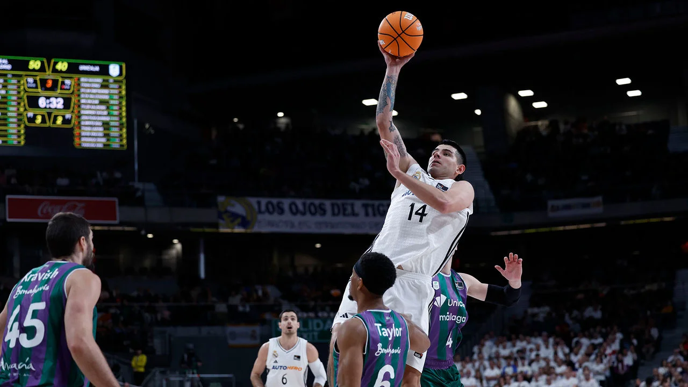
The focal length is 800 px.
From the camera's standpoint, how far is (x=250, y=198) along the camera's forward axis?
25.2 metres

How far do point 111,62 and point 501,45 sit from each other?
13.9m

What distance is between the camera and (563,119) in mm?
33969

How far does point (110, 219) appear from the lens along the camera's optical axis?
23500mm

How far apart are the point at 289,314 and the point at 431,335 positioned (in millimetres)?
3686

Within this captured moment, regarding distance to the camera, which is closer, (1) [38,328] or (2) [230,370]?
(1) [38,328]

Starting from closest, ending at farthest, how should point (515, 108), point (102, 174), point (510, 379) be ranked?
1. point (510, 379)
2. point (102, 174)
3. point (515, 108)

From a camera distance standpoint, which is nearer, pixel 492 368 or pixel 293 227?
pixel 492 368

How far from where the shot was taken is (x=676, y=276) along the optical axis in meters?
23.2

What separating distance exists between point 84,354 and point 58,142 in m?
16.8

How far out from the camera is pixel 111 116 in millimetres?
20203

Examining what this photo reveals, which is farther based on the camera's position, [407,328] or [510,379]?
[510,379]

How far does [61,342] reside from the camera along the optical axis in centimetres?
438

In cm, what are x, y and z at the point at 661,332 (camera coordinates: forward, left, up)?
(2123, -841, -368)

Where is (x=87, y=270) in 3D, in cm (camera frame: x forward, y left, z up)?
(440, 141, -42)

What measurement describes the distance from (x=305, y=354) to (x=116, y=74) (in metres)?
12.1

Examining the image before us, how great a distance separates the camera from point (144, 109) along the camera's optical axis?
29359mm

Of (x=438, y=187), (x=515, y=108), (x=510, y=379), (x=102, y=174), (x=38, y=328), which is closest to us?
(x=38, y=328)

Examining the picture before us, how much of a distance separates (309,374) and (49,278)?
18.4 m

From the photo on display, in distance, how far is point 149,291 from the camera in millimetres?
25938

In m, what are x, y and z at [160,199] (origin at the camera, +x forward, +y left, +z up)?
(25.19, 5.77, -0.19)

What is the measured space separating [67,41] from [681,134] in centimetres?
2061

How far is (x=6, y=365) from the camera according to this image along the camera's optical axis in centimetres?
445
